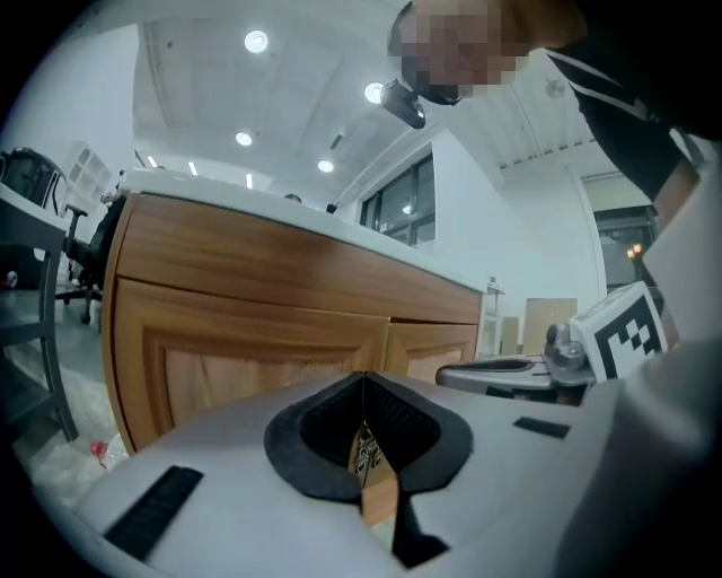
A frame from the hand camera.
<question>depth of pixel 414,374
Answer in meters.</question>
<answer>0.227 m</answer>
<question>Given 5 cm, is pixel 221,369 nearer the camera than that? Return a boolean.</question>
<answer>False</answer>
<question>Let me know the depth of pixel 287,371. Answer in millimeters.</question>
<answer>137 mm</answer>
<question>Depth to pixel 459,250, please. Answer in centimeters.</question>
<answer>250.3 cm</answer>
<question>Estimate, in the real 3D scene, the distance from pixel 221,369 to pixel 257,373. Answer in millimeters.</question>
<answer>31 mm</answer>
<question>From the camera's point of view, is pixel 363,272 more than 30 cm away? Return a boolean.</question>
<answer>False</answer>
